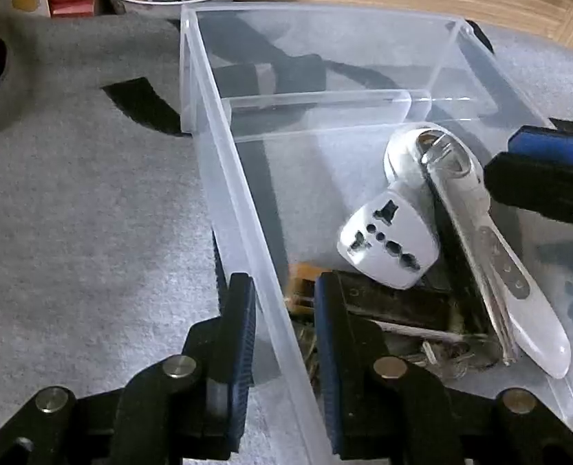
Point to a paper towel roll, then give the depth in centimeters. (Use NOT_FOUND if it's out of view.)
NOT_FOUND
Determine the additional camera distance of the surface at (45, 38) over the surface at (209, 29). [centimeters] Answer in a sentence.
The depth gap between the surface at (209, 29) and the farther surface at (45, 38) is 3.7 centimeters.
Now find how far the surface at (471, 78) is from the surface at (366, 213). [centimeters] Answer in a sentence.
The distance separating the surface at (366, 213) and the surface at (471, 78) is roughly 11.7 centimeters.
